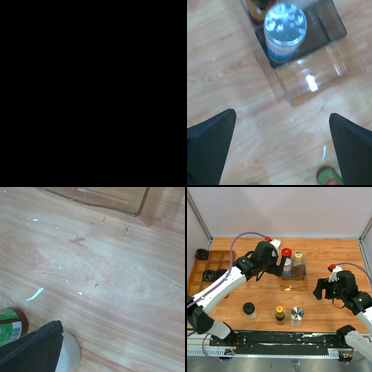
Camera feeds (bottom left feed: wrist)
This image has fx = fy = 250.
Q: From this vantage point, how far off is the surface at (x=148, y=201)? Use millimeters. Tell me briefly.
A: Roughly 263 millimetres from the viewpoint.
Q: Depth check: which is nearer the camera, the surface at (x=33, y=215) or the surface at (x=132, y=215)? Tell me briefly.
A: The surface at (x=132, y=215), I think.
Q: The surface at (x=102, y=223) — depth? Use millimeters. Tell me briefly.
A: Maybe 340 millimetres.
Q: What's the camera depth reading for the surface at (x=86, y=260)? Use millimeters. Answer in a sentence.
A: The depth is 348 millimetres.
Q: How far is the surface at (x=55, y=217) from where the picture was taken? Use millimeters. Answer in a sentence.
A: I'd say 370 millimetres.
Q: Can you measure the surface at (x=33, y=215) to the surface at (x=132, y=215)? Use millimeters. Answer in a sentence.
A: My estimate is 181 millimetres.
